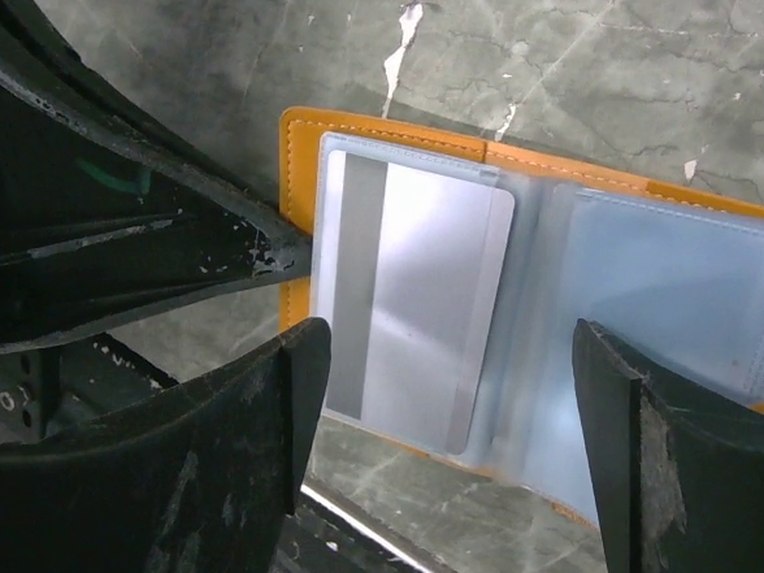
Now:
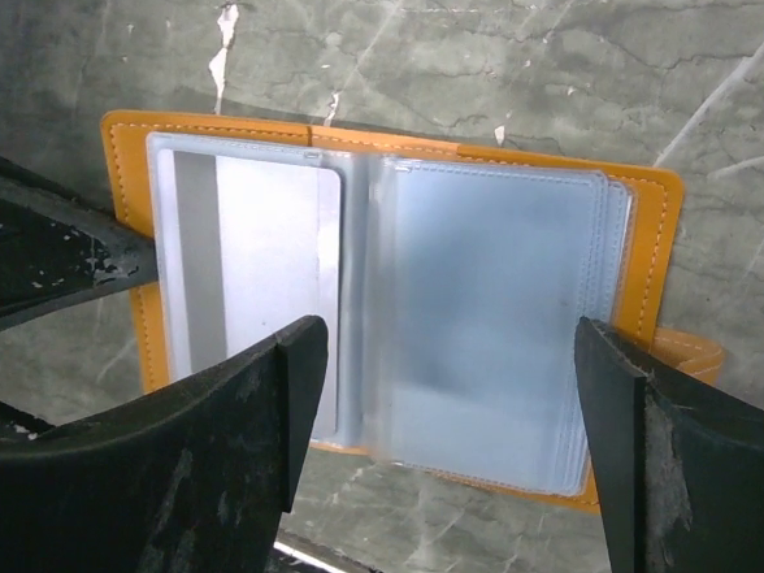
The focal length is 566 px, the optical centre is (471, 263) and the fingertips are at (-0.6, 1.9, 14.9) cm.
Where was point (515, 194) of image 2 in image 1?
[702, 239]
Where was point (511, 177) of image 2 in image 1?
[701, 221]
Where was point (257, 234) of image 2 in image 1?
[419, 246]
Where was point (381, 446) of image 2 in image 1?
[506, 470]
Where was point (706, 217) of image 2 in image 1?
out of view
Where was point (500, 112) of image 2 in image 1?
[695, 145]
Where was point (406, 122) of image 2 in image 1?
[585, 144]
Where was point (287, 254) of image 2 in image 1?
[446, 269]
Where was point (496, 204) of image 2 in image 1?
[679, 247]
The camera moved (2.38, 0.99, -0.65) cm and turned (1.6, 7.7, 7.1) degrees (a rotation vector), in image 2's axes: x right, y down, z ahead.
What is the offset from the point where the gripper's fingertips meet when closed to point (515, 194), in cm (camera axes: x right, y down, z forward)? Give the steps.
Same point in image 1: (702, 239)
Lens distortion: small
Corrected for the turn = (702, 239) rotated by (-1.6, -7.7, -7.1) degrees = (614, 233)
Shift in x = 614 − 515 = 99 px
Pixels from centre = 614 − 471 = 143 px
Depth = (focal length × move right − pixels from centre × move ahead) ÷ shift = (566 × 2.38 − 143 × (-0.65)) ÷ 99 = (1347.08 − (-92.95)) ÷ 99 = 1440.03 ÷ 99 = 14.5 cm
Right of the camera = (x − centre x) × depth ÷ focal length = (515 − 471) × 14.5 ÷ 566 = 1.1 cm
Down from the camera = (y − centre y) × depth ÷ focal length = (194 − 263) × 14.5 ÷ 566 = -1.8 cm
Offset = (right, down, depth) − fingertips = (1.1, -1.8, 14.5) − (-0.6, 1.9, 14.9) = (1.7, -3.7, -0.4) cm
Between the fingers? no
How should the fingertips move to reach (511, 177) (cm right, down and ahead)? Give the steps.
Same point in image 1: (701, 221)
Lens distortion: small
Corrected for the turn = (701, 221) rotated by (-1.6, -7.7, -7.1) degrees = (611, 216)
Shift in x = 611 − 511 = 100 px
Pixels from centre = 611 − 471 = 140 px
Depth = (focal length × move right − pixels from centre × move ahead) ÷ shift = (566 × 2.38 − 140 × (-0.65)) ÷ 100 = (1347.08 − (-91)) ÷ 100 = 1438.08 ÷ 100 = 14.4 cm
Right of the camera = (x − centre x) × depth ÷ focal length = (511 − 471) × 14.4 ÷ 566 = 1.0 cm
Down from the camera = (y − centre y) × depth ÷ focal length = (177 − 263) × 14.4 ÷ 566 = -2.2 cm
Offset = (right, down, depth) − fingertips = (1.0, -2.2, 14.4) − (-0.6, 1.9, 14.9) = (1.6, -4.1, -0.5) cm
Between the fingers? no
